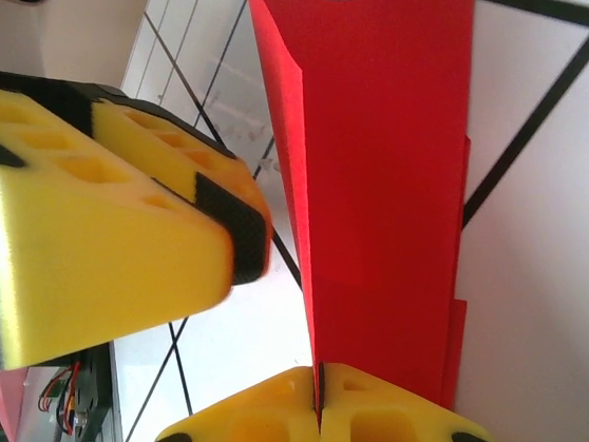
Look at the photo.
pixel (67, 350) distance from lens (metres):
0.073
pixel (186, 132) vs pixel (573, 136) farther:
pixel (186, 132)
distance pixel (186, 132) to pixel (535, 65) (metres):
0.092
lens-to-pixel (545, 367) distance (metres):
0.076
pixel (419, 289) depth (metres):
0.097
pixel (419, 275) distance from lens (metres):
0.098
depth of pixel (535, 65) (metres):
0.090
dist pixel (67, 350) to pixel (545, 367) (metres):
0.088
